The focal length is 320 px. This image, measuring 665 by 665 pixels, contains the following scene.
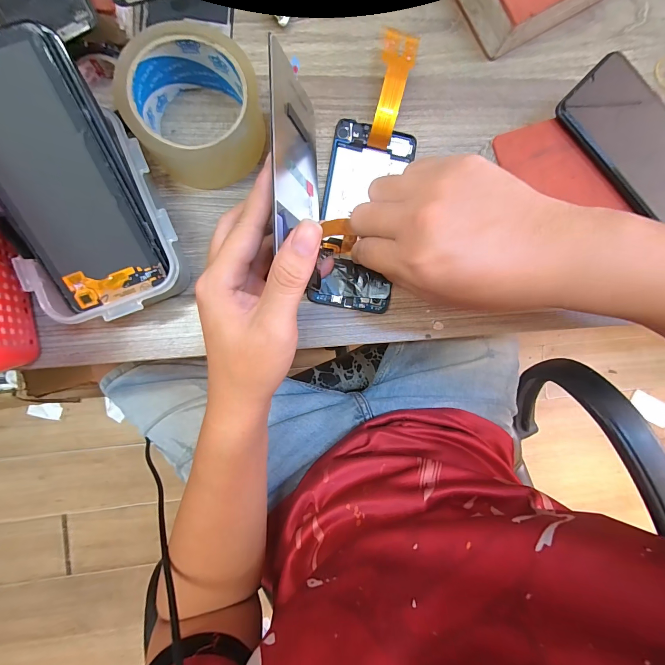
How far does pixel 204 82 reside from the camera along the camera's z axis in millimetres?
267

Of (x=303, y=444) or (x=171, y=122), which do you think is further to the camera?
(x=303, y=444)

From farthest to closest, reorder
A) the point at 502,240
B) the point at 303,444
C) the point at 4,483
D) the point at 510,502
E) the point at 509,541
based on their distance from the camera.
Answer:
the point at 4,483 → the point at 303,444 → the point at 510,502 → the point at 509,541 → the point at 502,240

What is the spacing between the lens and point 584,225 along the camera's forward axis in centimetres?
17.7

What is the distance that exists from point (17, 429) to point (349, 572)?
3.997ft

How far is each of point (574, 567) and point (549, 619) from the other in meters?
0.034

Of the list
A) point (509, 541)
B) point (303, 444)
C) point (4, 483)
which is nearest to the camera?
point (509, 541)

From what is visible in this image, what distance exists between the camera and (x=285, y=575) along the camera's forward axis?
0.317 m

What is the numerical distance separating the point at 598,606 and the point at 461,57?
17.02 inches

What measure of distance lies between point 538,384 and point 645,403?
39.98 inches

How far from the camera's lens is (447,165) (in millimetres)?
189

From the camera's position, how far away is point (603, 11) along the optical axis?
12.37 inches

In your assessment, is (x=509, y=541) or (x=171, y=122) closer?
(x=509, y=541)

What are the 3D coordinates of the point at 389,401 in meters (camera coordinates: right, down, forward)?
(0.080, 0.097, 0.449)

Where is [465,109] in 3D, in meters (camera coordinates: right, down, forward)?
(0.126, -0.211, 0.300)

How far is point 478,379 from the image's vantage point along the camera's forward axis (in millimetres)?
448

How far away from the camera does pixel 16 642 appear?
98.9cm

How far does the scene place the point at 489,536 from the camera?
9.35 inches

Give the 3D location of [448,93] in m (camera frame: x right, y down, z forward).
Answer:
(0.108, -0.224, 0.298)

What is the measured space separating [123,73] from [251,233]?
14.7 cm

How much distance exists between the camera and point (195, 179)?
0.887ft

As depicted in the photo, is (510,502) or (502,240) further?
(510,502)

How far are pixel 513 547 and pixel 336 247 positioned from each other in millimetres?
266
